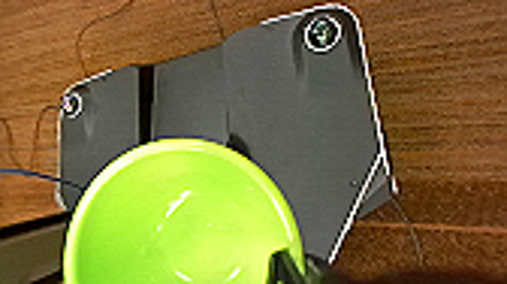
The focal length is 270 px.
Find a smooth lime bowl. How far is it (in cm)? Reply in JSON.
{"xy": [182, 219], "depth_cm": 15.3}
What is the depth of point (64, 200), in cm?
59.0
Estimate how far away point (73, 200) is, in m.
0.58
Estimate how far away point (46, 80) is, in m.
0.94
